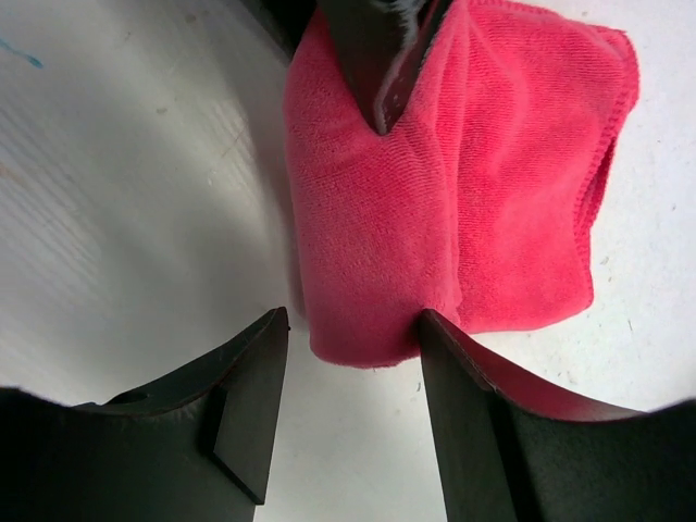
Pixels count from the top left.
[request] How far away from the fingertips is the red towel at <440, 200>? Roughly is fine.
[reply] Something like 5 centimetres.
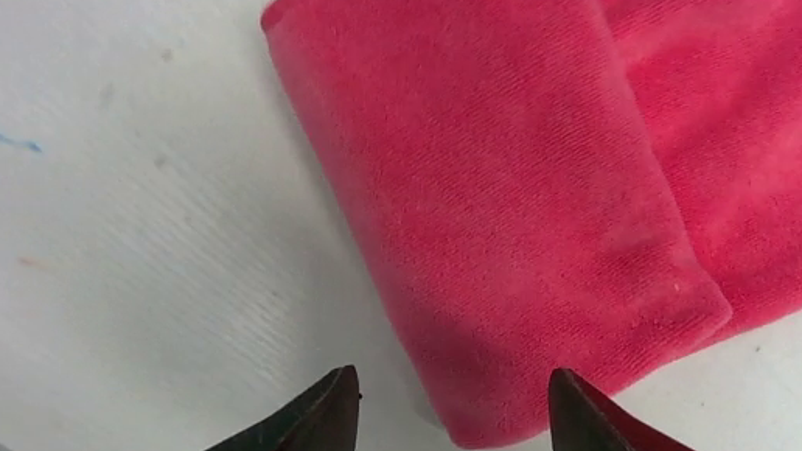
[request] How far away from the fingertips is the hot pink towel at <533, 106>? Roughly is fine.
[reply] Something like 8 centimetres.
